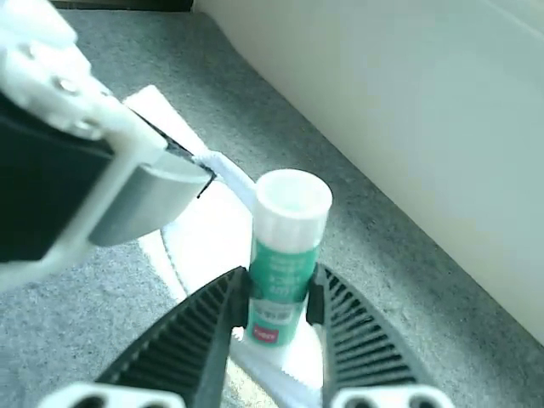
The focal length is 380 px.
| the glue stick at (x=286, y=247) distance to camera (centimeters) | 11.4 |
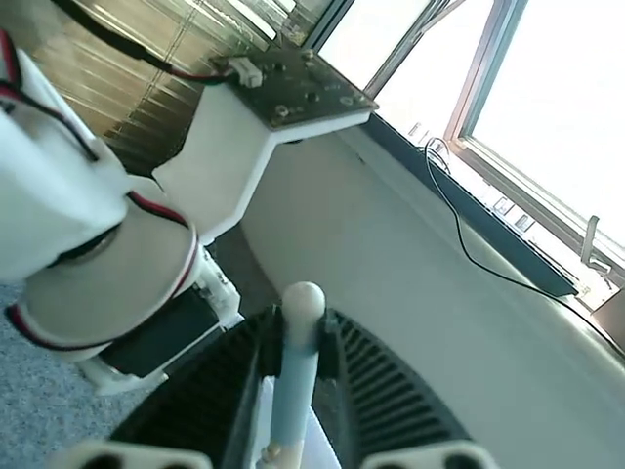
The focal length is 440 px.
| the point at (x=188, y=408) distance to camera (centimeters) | 8.6 |
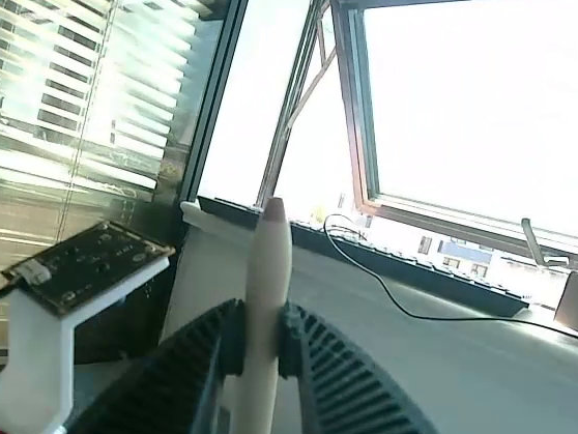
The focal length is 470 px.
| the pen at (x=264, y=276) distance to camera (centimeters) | 12.1 |
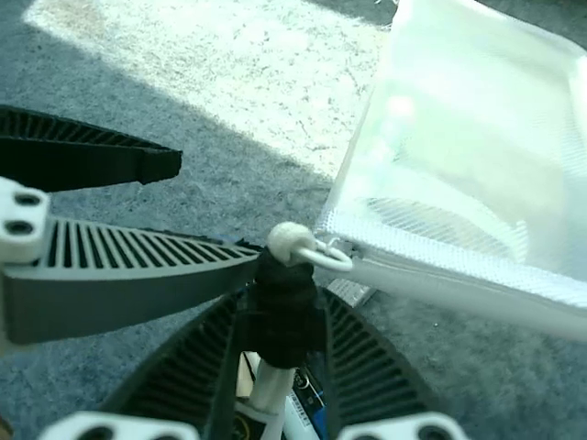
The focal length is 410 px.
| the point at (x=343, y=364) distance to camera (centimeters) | 9.3 |
